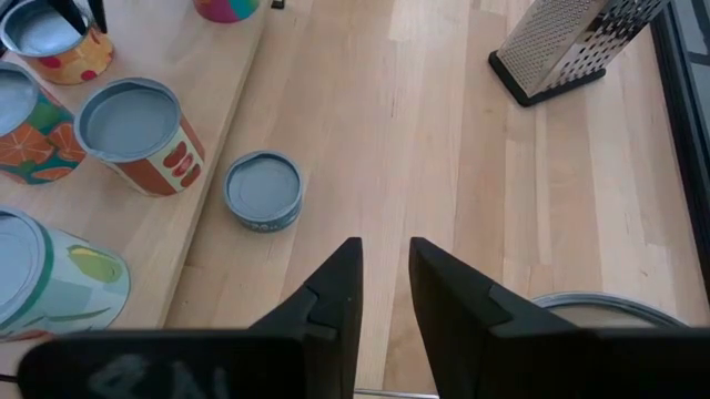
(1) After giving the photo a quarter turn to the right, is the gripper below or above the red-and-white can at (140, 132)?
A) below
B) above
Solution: A
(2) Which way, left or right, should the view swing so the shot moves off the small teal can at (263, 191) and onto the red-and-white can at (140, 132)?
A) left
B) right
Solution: A
